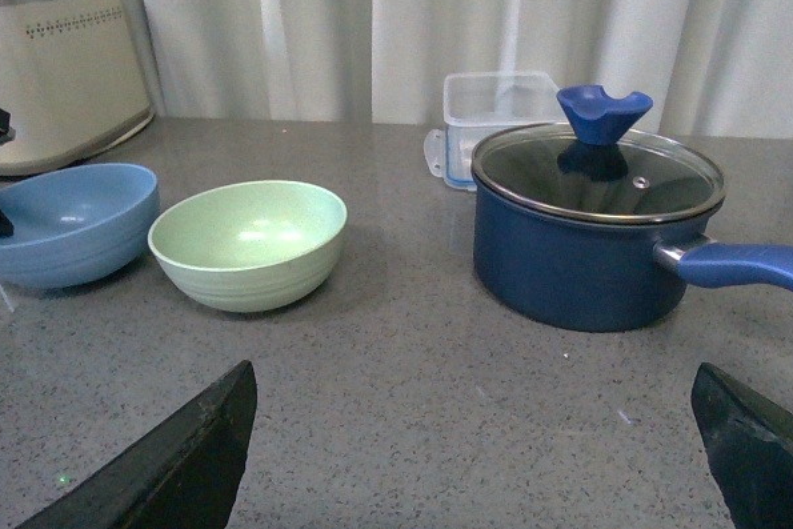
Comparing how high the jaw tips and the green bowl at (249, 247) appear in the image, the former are lower.
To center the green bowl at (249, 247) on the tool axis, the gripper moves 145 mm left and 135 mm down.
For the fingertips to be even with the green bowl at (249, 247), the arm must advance 293 mm.
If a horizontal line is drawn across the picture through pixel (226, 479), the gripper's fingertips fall above it.
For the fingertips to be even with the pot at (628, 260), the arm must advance 195 mm.
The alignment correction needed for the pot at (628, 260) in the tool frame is 114 mm right and 89 mm down.
